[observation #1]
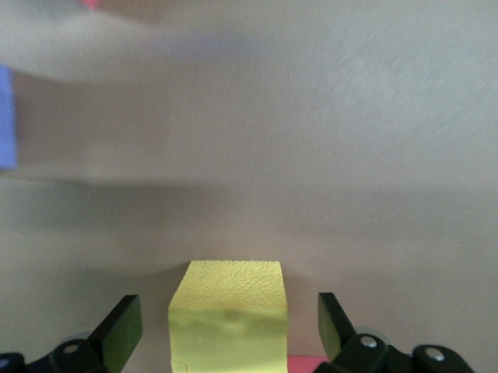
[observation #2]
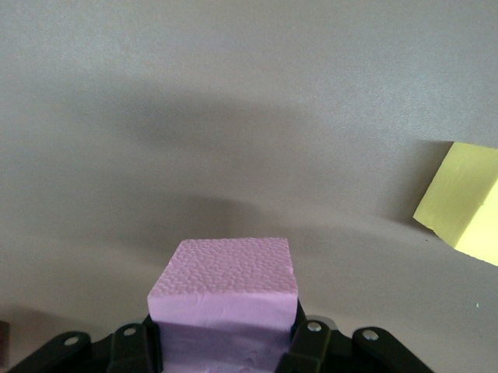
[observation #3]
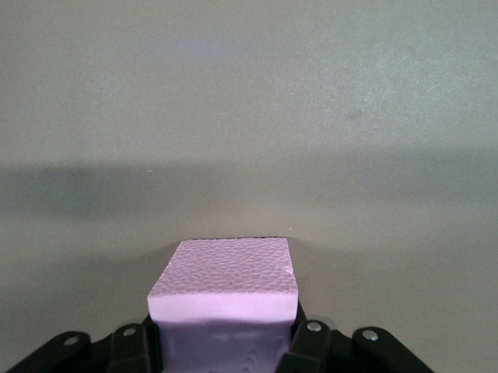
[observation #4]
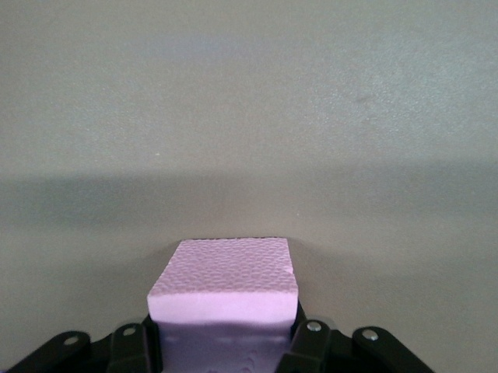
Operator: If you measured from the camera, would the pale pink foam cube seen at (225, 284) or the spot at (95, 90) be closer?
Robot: the pale pink foam cube seen at (225, 284)
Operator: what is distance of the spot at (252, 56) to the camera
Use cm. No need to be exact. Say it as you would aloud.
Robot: sixteen centimetres
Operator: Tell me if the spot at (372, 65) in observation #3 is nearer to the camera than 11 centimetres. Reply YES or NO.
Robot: NO
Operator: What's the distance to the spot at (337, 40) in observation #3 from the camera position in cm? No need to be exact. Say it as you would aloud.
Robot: sixteen centimetres
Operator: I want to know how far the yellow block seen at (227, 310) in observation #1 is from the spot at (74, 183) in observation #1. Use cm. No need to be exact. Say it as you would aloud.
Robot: thirteen centimetres
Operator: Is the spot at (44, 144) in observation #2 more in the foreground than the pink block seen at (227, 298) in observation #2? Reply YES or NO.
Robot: NO
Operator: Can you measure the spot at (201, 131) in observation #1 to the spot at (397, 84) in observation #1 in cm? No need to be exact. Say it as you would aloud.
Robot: thirteen centimetres
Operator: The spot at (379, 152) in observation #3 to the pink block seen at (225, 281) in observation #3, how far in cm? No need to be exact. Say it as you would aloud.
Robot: eleven centimetres
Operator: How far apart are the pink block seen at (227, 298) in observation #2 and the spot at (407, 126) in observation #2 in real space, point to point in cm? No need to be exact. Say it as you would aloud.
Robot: eighteen centimetres
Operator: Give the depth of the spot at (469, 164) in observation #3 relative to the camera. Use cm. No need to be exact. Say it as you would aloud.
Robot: seventeen centimetres
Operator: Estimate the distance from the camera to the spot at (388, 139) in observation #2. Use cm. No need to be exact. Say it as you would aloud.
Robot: twenty-two centimetres
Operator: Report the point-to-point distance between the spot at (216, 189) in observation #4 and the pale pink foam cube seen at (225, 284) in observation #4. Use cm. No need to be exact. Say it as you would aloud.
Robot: seven centimetres
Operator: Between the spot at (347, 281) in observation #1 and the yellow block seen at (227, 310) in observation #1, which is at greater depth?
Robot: the spot at (347, 281) in observation #1
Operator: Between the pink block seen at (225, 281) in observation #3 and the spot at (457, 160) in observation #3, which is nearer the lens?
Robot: the pink block seen at (225, 281) in observation #3
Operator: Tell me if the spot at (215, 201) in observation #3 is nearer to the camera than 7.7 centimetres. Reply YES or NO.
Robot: NO
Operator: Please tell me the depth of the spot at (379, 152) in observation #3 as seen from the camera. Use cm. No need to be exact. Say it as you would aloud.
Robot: seventeen centimetres
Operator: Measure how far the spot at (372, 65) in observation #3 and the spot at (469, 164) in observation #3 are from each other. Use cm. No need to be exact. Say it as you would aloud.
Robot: eight centimetres
